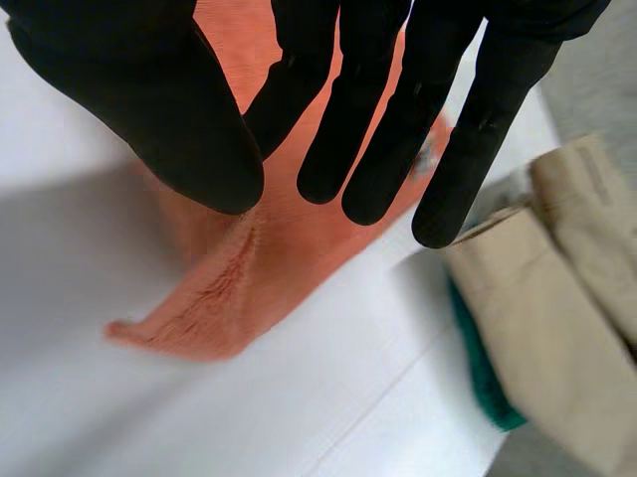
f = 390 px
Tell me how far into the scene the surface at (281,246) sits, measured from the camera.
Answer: Close to 26 cm.
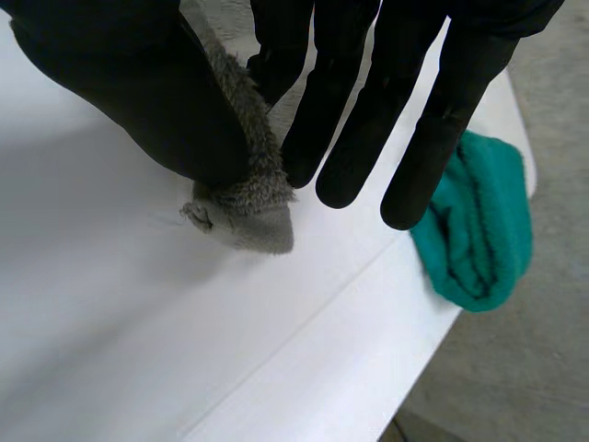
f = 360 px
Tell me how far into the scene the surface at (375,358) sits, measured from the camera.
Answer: Close to 31 cm.
